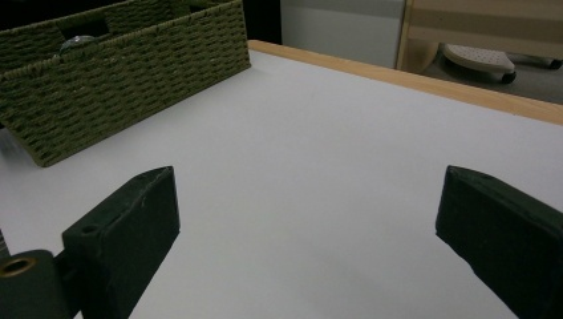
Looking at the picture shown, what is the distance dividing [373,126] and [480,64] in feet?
5.29

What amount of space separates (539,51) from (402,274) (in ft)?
4.45

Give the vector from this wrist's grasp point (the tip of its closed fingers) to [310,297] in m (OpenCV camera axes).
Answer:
(0.013, 0.097, 0.103)

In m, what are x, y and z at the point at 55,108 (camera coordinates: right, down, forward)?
(-0.282, -0.063, 0.357)

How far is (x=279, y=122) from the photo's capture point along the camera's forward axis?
40.1 centimetres

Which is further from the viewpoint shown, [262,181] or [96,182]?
[96,182]

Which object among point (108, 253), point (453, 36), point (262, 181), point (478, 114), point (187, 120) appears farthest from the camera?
point (453, 36)

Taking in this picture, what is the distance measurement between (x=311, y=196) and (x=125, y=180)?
0.725ft

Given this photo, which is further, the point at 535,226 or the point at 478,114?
the point at 478,114

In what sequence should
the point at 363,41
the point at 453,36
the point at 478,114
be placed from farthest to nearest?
the point at 363,41 > the point at 453,36 > the point at 478,114

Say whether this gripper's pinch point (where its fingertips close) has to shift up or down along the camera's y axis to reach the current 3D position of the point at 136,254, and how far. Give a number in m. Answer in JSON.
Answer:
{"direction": "down", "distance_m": 0.017}

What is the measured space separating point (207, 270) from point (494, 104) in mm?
442

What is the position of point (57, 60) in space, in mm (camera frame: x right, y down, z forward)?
(-266, -118, 341)

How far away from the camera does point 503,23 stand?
3.709ft

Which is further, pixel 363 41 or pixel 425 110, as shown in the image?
pixel 363 41

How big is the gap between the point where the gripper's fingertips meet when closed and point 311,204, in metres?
0.18

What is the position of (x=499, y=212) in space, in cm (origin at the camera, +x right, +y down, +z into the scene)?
(5.4, 1.3, 7.1)

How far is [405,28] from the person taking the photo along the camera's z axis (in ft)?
4.48

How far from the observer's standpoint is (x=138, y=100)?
1.398 ft

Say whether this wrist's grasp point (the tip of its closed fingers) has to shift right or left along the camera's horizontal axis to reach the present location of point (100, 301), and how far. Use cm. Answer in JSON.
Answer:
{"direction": "left", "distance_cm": 4.7}

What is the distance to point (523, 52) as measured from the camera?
1.14 meters

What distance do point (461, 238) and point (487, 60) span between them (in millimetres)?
1906

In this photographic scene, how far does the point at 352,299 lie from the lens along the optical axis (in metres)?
0.21

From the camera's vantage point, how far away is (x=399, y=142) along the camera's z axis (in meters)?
0.34

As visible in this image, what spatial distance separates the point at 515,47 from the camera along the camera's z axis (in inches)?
45.09

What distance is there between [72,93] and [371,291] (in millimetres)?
407

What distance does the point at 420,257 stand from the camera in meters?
0.23
